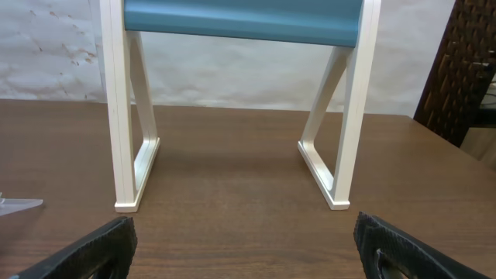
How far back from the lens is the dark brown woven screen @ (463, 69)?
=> About 689 millimeters
